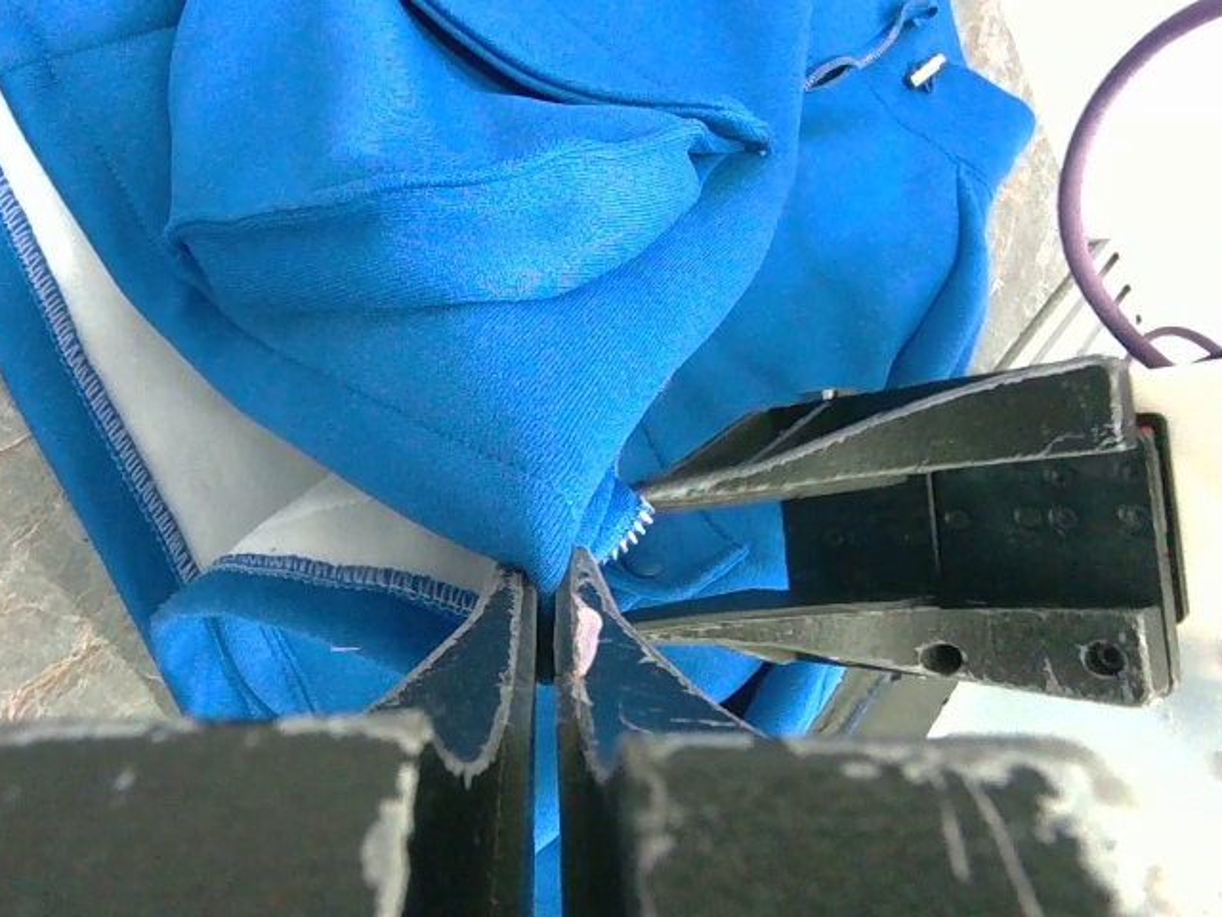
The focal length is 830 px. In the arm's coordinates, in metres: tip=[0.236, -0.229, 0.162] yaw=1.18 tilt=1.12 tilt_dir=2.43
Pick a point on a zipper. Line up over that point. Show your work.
Zipper: at (881, 42)
Where the gripper would land: (304, 570)
Gap right in the picture ≈ 0.301 m
Gap up in the picture ≈ 0.288 m
Picture right, in the arm's axes = (cos(yaw), sin(yaw)) = (cos(1.18), sin(1.18)) = (0.381, 0.925)
Picture up, in the arm's axes = (-sin(yaw), cos(yaw)) = (-0.925, 0.381)
Move = gap right * picture right + gap up * picture up = 0.301 * (0.381, 0.925) + 0.288 * (-0.925, 0.381) = (-0.152, 0.388) m
Target = tip + move = (0.236, -0.229) + (-0.152, 0.388) = (0.084, 0.159) m
Distance to move = sqrt((-0.152)^2 + 0.388^2) = 0.417 m
Lined up before the move (within 0.02 m)? 0.417 >= 0.02, so no
